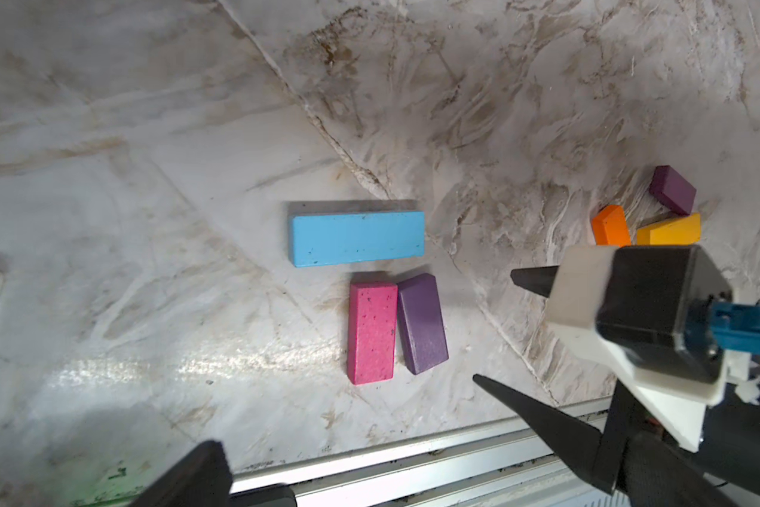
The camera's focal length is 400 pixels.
Check the length of the red block at x=373, y=296. Give it in cm. -> 6.1 cm
2 cm of clearance, enough for the red block at x=373, y=296? Yes or no? -> no
Estimate the distance from the camera to the red block at x=373, y=296. Give it in cm. -> 25.7 cm
What's the range from the camera to the yellow block at x=680, y=232, in cm? -> 42.3 cm
What's the 3D distance the red block at x=373, y=296 to the purple block at x=420, y=314, in cm? -> 3.9 cm
